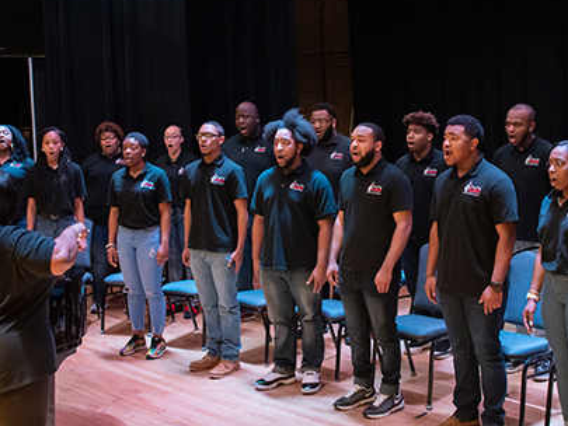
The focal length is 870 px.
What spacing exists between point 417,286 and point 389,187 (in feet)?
3.16

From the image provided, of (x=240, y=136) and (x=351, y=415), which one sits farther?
(x=240, y=136)

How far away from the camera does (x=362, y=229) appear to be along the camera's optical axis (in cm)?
469

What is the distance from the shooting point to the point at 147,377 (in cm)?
570

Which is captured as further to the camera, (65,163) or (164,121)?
(164,121)

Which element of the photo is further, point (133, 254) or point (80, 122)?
point (80, 122)

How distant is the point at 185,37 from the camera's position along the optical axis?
7.74 meters

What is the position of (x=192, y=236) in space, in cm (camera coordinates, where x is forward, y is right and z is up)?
(569, -59, -15)

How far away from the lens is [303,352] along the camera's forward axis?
5.35 m

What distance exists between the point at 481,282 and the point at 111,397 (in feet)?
8.01

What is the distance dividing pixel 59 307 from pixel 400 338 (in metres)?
1.85

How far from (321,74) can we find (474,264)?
619cm

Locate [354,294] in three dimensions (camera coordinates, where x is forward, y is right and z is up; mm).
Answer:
(4866, 393, -455)

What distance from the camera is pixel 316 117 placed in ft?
22.0

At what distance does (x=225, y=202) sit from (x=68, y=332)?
5.34 feet

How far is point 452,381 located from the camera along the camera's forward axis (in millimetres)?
5305

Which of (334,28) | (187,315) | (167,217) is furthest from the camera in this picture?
(334,28)

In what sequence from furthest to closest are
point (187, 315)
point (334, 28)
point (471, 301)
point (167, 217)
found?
point (334, 28)
point (187, 315)
point (167, 217)
point (471, 301)

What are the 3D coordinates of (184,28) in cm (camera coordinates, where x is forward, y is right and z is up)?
(768, -89, 165)

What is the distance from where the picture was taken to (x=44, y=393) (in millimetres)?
3429

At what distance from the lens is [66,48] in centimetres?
843

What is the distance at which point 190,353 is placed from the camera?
6.17 meters

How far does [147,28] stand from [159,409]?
13.0 feet
